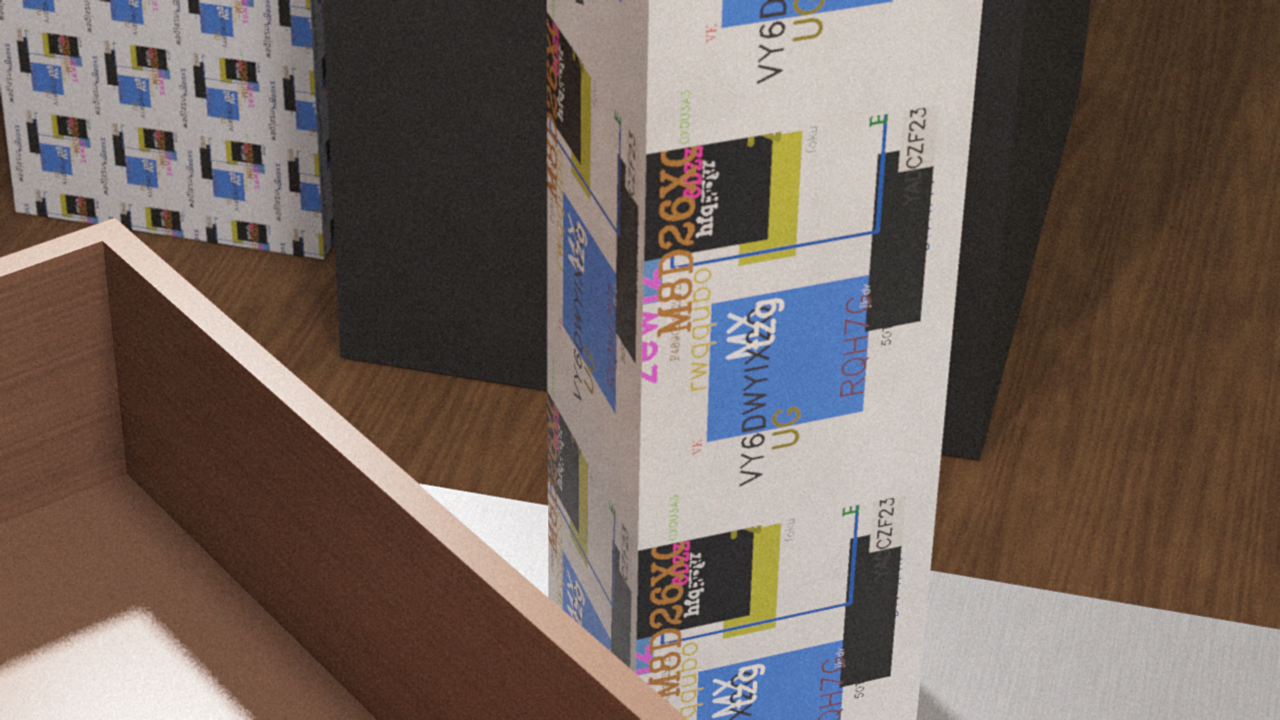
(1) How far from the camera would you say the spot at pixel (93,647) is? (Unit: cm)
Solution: 71.1
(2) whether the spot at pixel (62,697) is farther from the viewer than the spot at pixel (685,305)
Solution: yes
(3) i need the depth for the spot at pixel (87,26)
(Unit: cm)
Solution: 250.5
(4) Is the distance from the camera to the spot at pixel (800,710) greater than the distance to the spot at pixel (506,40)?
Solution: no
